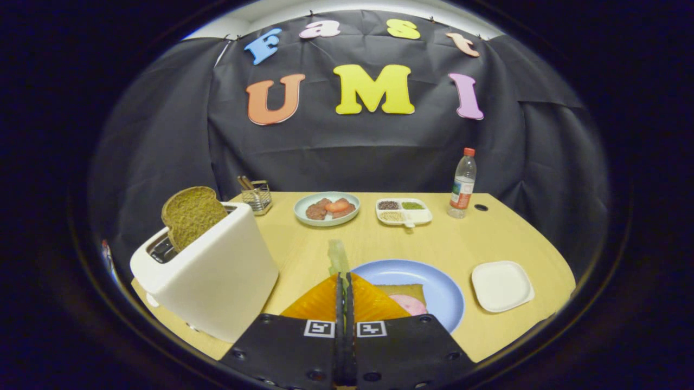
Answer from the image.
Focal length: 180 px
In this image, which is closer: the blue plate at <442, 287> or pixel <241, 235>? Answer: pixel <241, 235>
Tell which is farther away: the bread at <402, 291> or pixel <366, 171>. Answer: pixel <366, 171>
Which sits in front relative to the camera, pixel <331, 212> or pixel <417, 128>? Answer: pixel <331, 212>
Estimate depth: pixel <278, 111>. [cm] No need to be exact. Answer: 67 cm
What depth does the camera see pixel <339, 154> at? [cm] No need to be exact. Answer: 75 cm
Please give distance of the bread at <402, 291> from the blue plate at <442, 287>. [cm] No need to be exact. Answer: 7 cm
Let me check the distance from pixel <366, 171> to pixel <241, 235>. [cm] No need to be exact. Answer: 66 cm
